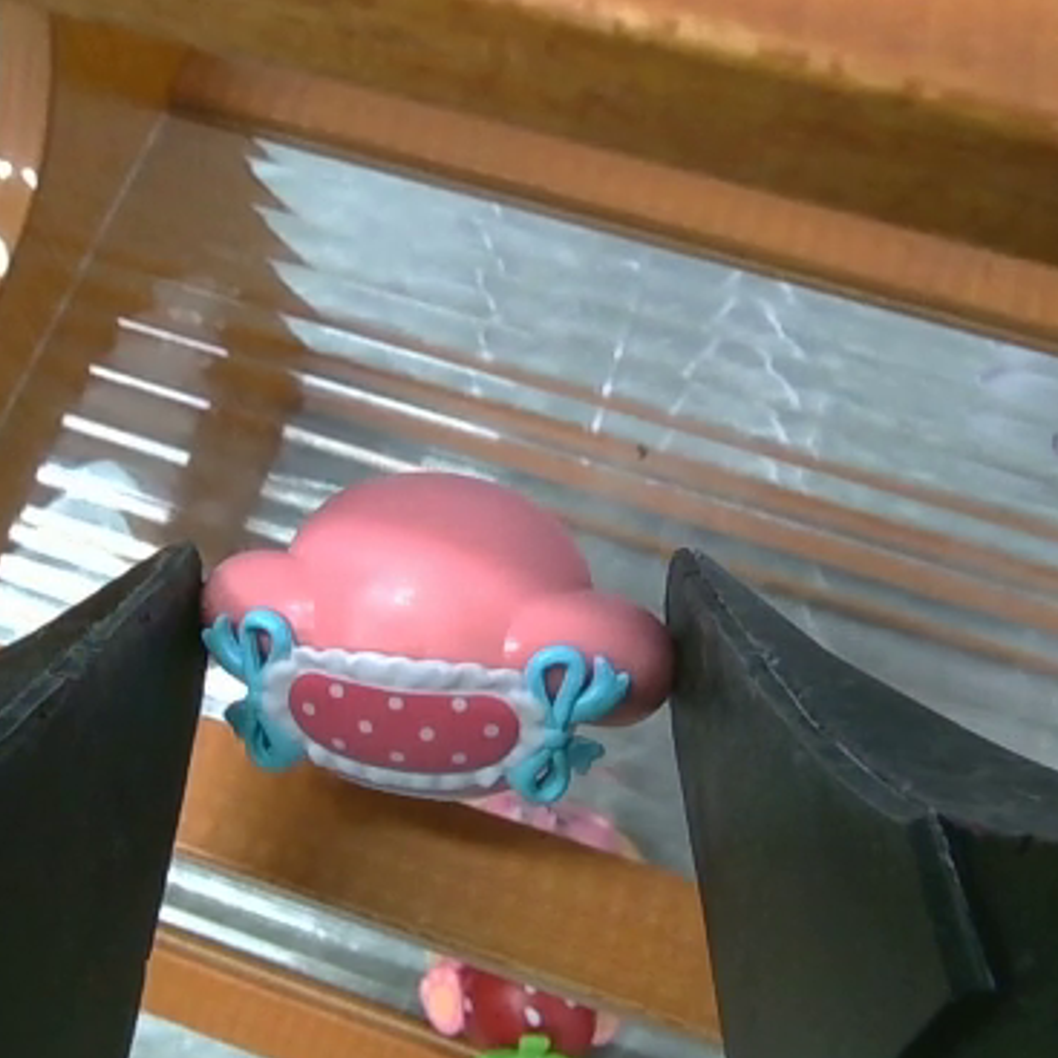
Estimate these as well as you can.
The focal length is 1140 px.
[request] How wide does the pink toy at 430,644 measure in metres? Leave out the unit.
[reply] 0.054
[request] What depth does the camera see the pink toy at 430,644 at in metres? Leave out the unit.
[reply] 0.125
